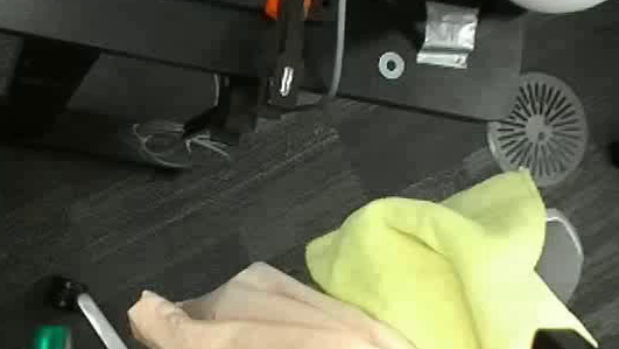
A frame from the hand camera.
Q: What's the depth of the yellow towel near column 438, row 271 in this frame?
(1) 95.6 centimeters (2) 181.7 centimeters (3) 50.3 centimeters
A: (3) 50.3 centimeters
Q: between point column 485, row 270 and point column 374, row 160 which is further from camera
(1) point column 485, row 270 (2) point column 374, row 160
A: (2) point column 374, row 160
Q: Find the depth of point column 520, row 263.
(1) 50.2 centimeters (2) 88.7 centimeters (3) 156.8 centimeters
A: (1) 50.2 centimeters
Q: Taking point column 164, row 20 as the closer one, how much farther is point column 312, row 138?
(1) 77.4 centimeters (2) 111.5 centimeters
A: (2) 111.5 centimeters
